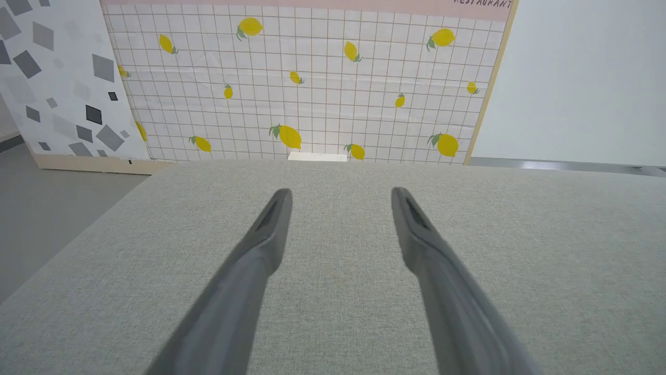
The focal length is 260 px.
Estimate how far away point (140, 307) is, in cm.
21.4
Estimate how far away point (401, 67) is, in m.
0.827
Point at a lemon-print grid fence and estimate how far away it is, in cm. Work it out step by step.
Position in the image: (343, 108)
Opposite edges: (124, 82), (487, 85)
Span in pixels = √((487 − 124)² + (85 − 82)²) = 363 px
Physical span ≈ 124.2 cm
Distance from the camera = focal length × physical span / span in pixels = 260 × 124.2 / 363 = 89.0 cm
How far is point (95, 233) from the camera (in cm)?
30.1
